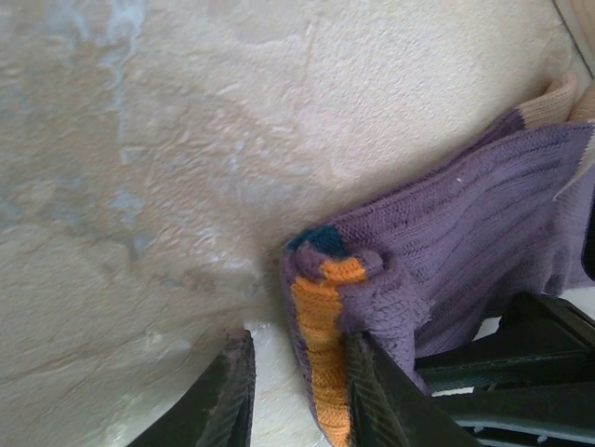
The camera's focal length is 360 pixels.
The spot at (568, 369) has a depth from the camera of 11 centimeters.
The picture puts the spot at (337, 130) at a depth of 9 centimeters.
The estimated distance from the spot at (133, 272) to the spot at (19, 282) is 2 centimeters.
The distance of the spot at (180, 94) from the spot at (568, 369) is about 14 centimeters.
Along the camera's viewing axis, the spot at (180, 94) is 7 centimeters out.
